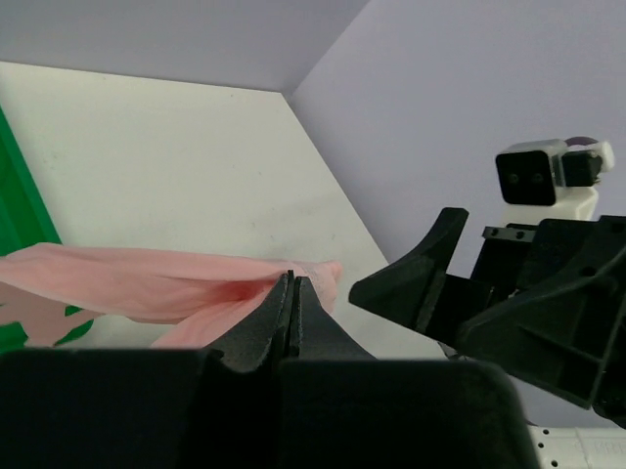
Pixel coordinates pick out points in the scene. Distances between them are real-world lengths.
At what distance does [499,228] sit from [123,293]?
0.821 feet

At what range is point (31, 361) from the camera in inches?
1.31

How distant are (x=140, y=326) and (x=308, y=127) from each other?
0.641 meters

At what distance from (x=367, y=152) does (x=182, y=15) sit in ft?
1.460

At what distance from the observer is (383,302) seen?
253mm

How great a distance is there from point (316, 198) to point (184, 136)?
276 mm

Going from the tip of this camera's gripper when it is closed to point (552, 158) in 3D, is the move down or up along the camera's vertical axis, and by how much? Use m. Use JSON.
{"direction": "up", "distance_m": 0.070}

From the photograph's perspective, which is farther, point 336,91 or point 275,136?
point 336,91

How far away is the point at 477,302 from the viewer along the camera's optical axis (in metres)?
0.258

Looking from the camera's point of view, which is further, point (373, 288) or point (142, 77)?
point (142, 77)

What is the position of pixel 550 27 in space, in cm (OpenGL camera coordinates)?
(38.3, 33.6, -60.8)

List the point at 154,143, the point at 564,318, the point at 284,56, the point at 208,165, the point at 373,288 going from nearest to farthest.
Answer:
the point at 564,318 < the point at 373,288 < the point at 154,143 < the point at 208,165 < the point at 284,56

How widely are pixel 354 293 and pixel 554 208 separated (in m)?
0.156

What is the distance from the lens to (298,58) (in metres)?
0.808

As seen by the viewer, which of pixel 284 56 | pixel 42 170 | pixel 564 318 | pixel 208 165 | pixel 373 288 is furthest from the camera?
pixel 284 56

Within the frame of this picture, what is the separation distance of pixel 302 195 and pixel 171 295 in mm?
581

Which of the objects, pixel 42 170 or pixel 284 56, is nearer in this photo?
pixel 42 170

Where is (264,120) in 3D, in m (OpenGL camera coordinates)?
(-0.096, 0.239, -0.784)

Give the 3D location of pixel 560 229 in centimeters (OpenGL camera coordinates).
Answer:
(15.6, 0.5, -23.7)

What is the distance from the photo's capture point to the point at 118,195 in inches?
19.21

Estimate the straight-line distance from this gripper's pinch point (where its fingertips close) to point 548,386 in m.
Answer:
0.136

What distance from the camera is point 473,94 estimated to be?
69.3 centimetres

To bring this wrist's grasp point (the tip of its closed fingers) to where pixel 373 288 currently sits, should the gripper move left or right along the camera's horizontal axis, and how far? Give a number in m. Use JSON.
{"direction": "right", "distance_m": 0.046}

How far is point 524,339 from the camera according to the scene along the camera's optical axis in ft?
0.586

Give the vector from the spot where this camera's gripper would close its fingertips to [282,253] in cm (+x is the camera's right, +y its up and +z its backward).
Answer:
(-4.2, -0.9, -47.8)

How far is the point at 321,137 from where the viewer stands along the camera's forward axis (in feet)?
2.964

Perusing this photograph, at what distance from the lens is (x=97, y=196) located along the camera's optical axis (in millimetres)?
468
